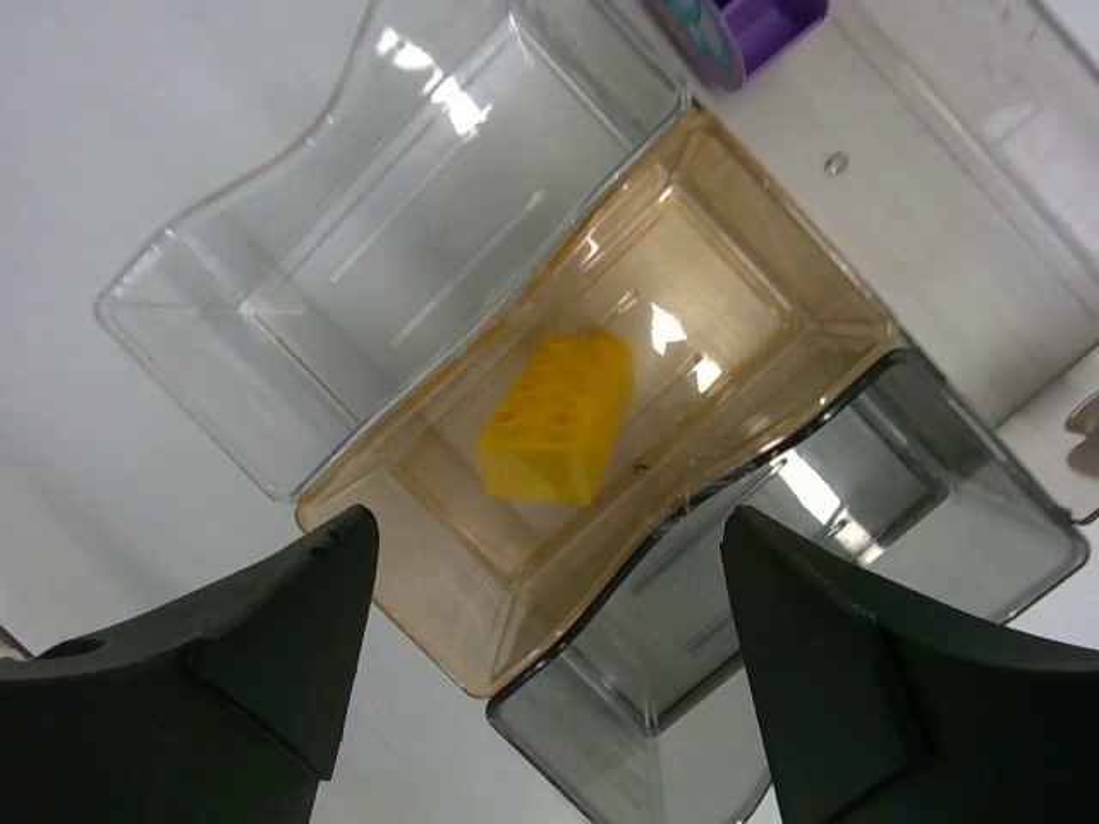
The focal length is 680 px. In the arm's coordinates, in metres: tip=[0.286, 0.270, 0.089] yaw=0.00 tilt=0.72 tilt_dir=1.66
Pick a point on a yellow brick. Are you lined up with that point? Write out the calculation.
Yellow brick: pixel (546, 442)
Spot straight below the gripper: (559, 487)
Offset right in the image: about -0.004 m
Offset up in the image: about 0.013 m
Image right, in the arm's axes = (cos(yaw), sin(yaw)) = (cos(0.00), sin(0.00)) = (1.000, 0.000)
Image up, in the arm's axes = (-sin(yaw), cos(yaw)) = (0.000, 1.000)
Move = offset right * image right + offset up * image up = -0.004 * (1.000, 0.000) + 0.013 * (0.000, 1.000) = (-0.004, 0.013) m
Goal = tip + move = (0.286, 0.270) + (-0.004, 0.013) = (0.282, 0.283) m
Length of the move = sqrt((-0.004)^2 + 0.013^2) = 0.014 m
Lined up (within 0.02 m)? 0.014 < 0.02, so yes
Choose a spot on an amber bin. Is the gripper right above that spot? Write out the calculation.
Amber bin: pixel (746, 318)
Spot straight below the gripper: (559, 487)
Offset right in the image: about 0.061 m
Offset up in the image: about 0.047 m
Image right, in the arm's axes = (cos(yaw), sin(yaw)) = (cos(0.00), sin(0.00)) = (1.000, 0.000)
Image up, in the arm's axes = (-sin(yaw), cos(yaw)) = (0.000, 1.000)
Move = offset right * image right + offset up * image up = 0.061 * (1.000, 0.000) + 0.047 * (0.000, 1.000) = (0.061, 0.047) m
Goal = tip + move = (0.286, 0.270) + (0.061, 0.047) = (0.347, 0.317) m
Length of the move = sqrt(0.061^2 + 0.047^2) = 0.077 m
Lined up (within 0.02 m)? 0.077 >= 0.02, so no
